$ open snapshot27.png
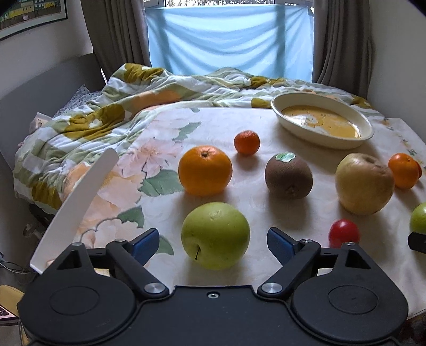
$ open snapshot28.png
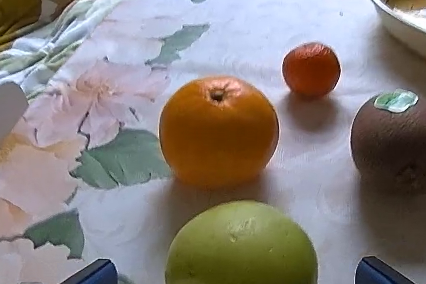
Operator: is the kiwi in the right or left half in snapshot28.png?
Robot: right
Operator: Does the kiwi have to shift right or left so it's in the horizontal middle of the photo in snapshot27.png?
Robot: left
